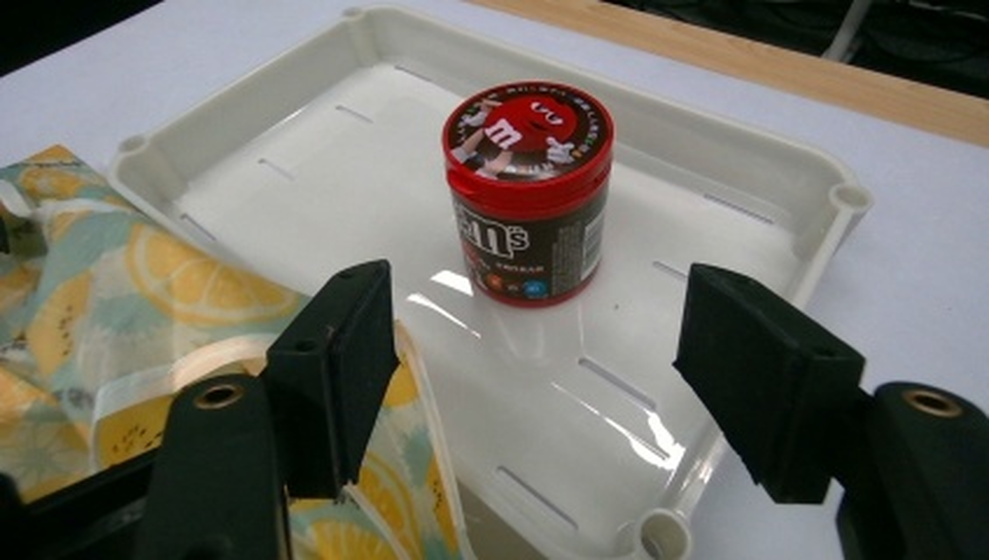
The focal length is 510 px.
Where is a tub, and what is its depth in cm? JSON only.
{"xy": [530, 190], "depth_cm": 17.3}
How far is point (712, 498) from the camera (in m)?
0.179
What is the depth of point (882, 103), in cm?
31.0
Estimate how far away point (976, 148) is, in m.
0.266
